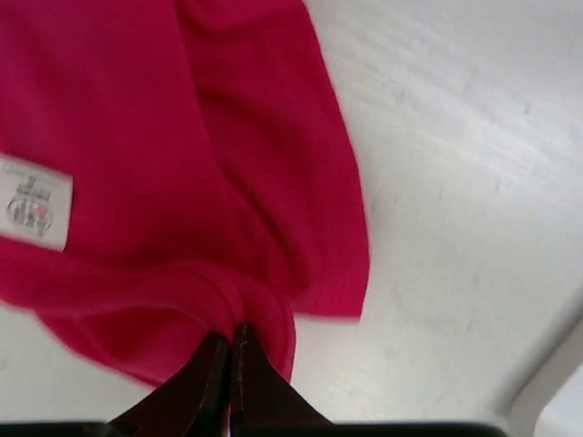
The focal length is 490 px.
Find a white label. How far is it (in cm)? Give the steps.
Position in the image: (32, 196)
Opposite edges: (19, 239), (39, 166)
Span in pixels = sqrt((39 - 19)**2 + (239 - 166)**2) = 76 px
True span ~ 2.9 cm
Distance from the camera = focal length * true span / span in pixels = 490 * 2.9 / 76 = 18.7 cm
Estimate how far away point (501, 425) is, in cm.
21.0
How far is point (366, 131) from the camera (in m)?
0.18
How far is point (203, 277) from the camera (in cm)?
17.1
